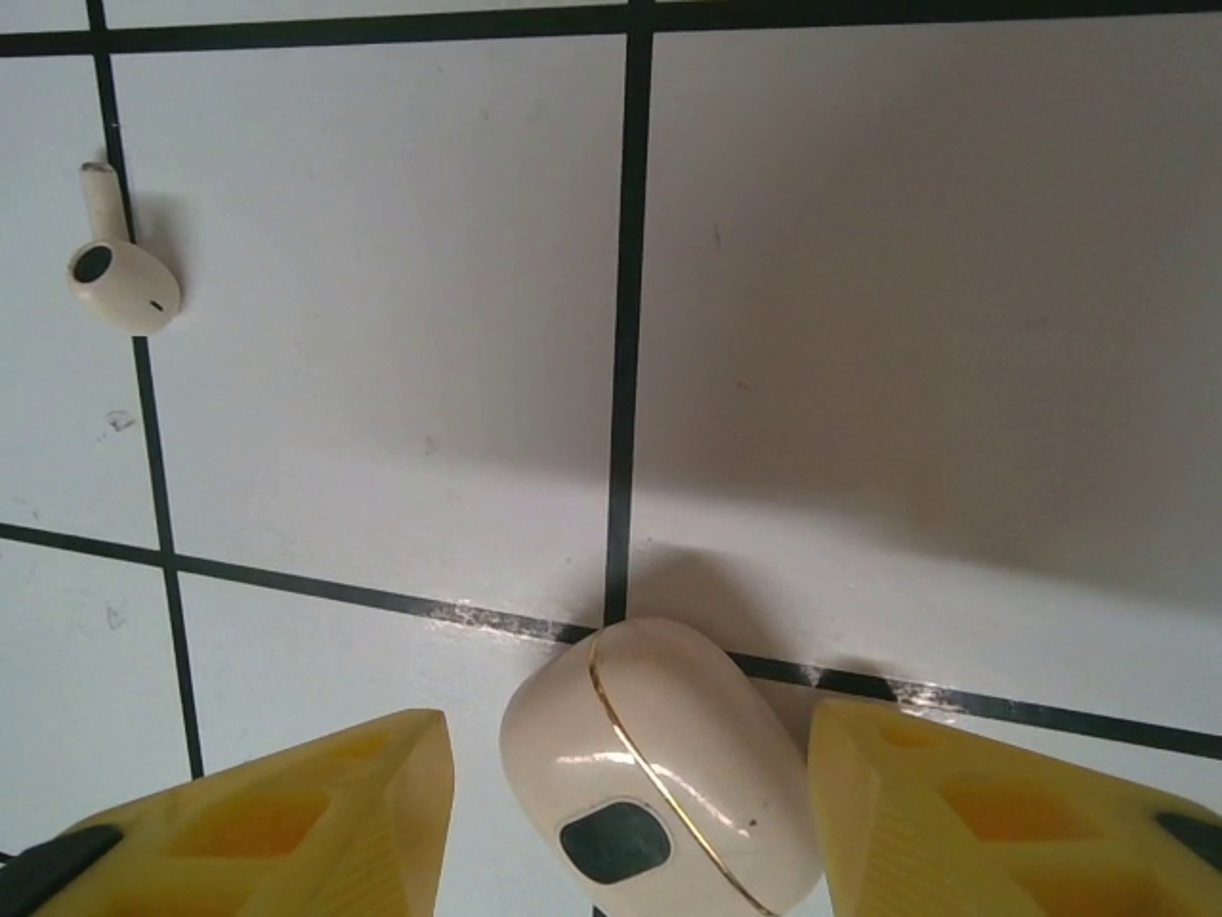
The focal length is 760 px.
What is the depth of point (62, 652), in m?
0.18
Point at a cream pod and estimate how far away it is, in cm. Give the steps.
Position in the image: (655, 772)
Opposite edges: (564, 859), (773, 715)
Size in the image = √((773 - 564)² + (859 - 715)²) = 254 px
Actual size ≈ 4.1 cm
Depth = focal length · actual size / size in the image = 760 · 4.1 / 254 = 12.3 cm
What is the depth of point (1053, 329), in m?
0.10
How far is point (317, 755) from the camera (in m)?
0.08
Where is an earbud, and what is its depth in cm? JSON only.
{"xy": [117, 277], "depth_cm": 13.3}
